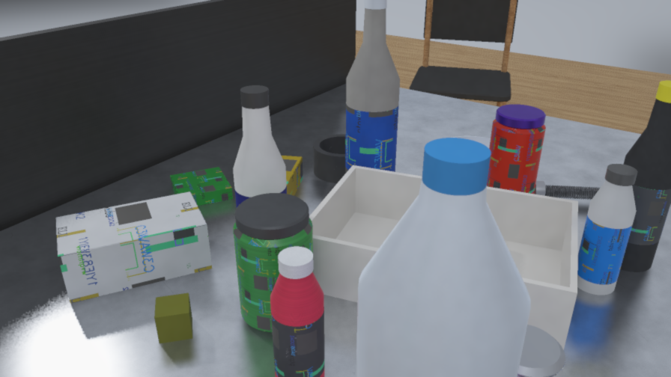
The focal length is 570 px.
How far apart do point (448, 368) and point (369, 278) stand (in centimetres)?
5.7

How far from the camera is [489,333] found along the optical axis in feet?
0.850

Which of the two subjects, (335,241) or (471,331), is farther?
(335,241)

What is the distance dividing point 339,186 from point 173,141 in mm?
412

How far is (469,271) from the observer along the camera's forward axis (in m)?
0.257

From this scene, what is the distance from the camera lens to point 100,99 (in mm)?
879

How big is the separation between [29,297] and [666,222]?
33.42 inches

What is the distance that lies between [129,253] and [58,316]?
0.326ft

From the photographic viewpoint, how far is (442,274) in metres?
0.258

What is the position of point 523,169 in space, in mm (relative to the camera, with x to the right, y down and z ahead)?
(266, -27, 806)

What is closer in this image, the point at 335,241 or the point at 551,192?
the point at 335,241

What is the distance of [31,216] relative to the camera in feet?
2.738

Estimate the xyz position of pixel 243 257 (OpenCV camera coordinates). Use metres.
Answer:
(-0.092, 0.069, 0.568)

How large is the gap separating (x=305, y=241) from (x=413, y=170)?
1.434 ft

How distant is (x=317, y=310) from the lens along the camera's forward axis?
1.621ft

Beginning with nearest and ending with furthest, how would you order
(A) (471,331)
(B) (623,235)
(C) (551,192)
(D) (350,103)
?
1. (A) (471,331)
2. (B) (623,235)
3. (D) (350,103)
4. (C) (551,192)

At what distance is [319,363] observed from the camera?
0.523 meters

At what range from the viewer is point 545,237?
74.2 centimetres

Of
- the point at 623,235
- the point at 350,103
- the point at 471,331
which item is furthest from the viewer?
the point at 350,103

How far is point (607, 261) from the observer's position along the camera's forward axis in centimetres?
64.3

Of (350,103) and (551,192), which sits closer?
(350,103)

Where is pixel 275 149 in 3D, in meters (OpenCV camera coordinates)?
(-0.067, -0.043, 0.636)

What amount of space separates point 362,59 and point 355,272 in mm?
305
